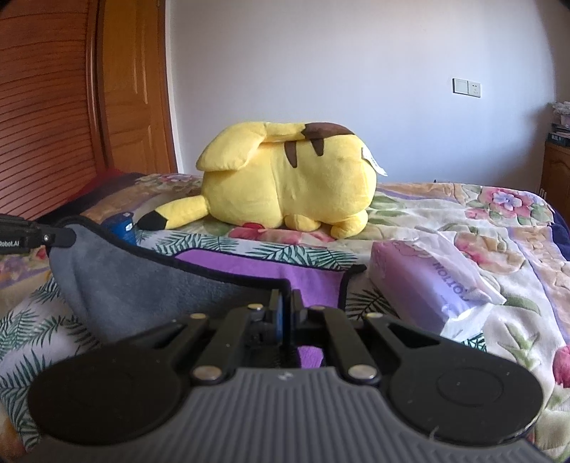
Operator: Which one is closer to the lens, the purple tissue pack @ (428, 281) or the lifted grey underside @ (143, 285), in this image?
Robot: The lifted grey underside.
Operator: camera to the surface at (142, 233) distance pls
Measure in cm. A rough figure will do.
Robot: 51 cm.
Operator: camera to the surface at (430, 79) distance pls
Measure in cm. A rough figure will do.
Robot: 110 cm.
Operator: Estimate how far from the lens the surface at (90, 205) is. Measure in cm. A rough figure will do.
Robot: 65 cm.
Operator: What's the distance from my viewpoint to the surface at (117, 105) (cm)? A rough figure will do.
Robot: 124 cm.
